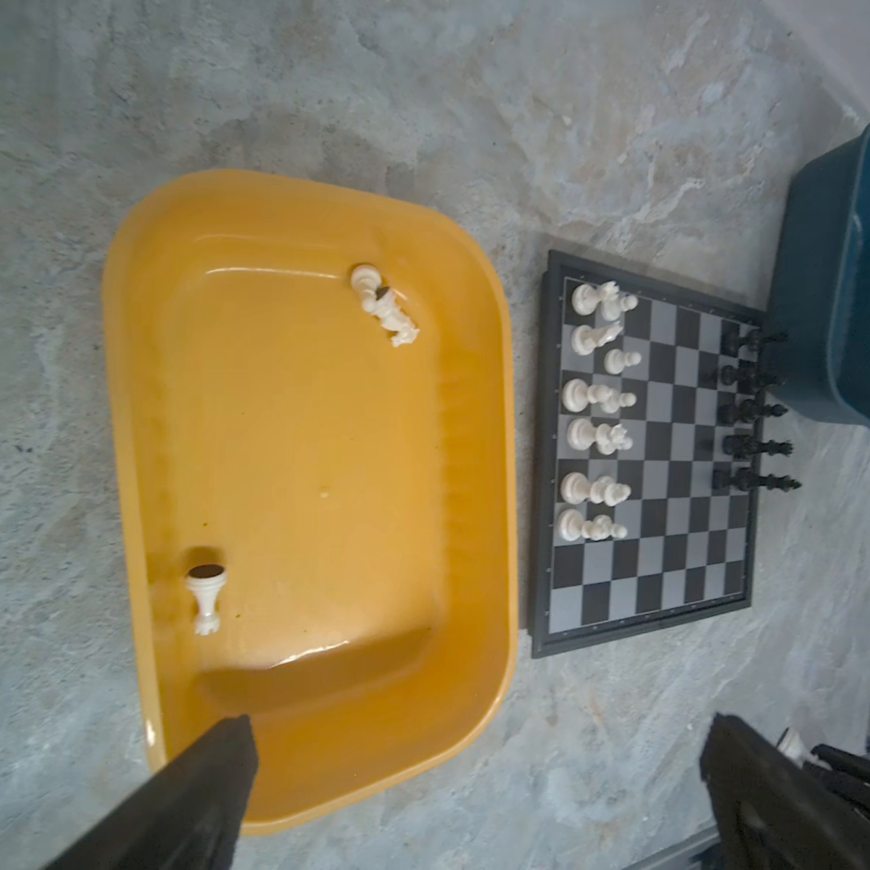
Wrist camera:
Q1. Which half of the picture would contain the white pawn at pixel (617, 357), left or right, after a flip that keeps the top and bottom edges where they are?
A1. left

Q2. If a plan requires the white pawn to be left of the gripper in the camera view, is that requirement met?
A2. no

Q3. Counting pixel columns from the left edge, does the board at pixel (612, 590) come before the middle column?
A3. no

